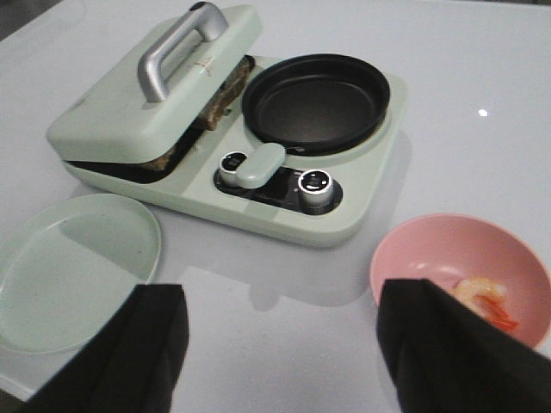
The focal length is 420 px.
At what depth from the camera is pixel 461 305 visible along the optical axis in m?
0.09

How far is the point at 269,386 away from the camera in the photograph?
0.35 metres

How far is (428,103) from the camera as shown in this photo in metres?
0.56

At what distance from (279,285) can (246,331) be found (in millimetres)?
54

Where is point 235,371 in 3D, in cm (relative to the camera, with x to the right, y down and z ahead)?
(-3.2, 14.8, 36.1)

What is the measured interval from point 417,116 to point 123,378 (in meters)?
0.53

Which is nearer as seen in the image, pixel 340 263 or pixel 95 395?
pixel 95 395

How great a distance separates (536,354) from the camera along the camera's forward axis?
2.84 inches

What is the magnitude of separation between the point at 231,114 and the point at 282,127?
0.07 m

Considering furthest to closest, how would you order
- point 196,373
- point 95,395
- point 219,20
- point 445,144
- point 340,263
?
point 445,144 > point 219,20 > point 340,263 > point 196,373 > point 95,395

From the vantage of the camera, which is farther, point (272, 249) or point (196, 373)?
point (272, 249)

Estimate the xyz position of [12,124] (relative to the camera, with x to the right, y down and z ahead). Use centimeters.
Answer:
(-39.0, -10.8, 63.9)

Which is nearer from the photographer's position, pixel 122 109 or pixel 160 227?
pixel 122 109

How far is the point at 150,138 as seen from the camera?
1.269 ft

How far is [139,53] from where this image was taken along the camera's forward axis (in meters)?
0.52

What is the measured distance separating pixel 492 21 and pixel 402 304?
0.72 meters

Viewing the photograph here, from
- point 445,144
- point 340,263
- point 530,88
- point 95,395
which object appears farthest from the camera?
point 530,88

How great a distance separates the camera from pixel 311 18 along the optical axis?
746 millimetres

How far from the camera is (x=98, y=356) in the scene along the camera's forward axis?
0.253ft

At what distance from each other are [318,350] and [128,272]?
0.20 m

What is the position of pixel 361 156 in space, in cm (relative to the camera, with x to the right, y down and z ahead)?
(8.8, -4.1, 42.6)

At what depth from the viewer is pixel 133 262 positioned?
43.9cm

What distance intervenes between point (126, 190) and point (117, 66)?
162mm
